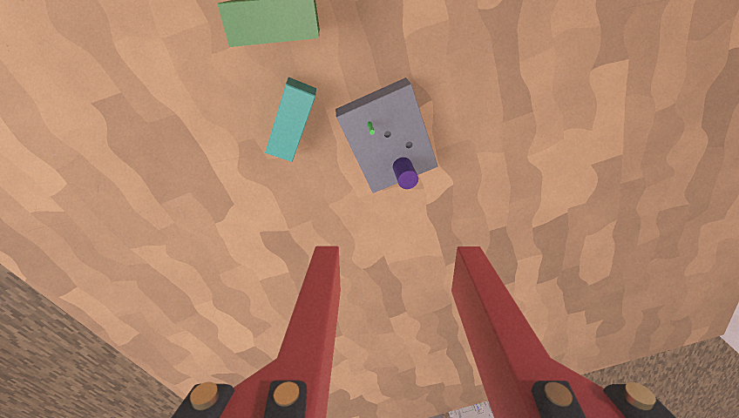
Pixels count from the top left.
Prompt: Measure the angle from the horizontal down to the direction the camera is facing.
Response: 56 deg

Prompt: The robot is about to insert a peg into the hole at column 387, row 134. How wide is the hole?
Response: 0.006 meters

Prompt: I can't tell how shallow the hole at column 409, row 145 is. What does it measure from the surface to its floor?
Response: 0.005 meters

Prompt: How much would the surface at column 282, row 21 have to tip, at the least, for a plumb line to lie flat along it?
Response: 90 deg

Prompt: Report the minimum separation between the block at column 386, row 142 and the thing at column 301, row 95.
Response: 0.022 meters

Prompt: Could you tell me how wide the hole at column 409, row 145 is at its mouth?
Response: 0.007 meters

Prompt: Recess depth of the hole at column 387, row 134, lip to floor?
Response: 0.005 meters

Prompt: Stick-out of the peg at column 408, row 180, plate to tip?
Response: 0.028 meters

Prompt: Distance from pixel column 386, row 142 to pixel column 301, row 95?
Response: 0.085 meters

